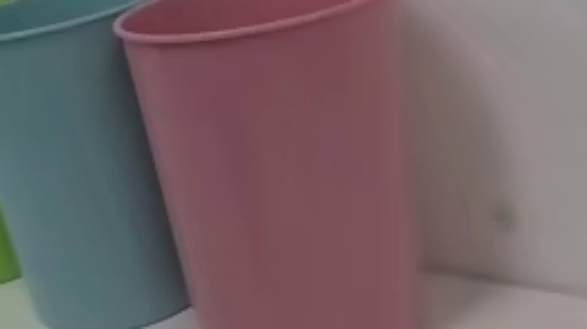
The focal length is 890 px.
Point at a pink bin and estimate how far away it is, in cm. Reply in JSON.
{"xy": [280, 143], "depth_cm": 45.7}
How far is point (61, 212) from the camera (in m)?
0.590
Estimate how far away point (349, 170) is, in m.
0.472
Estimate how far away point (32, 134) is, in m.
0.565
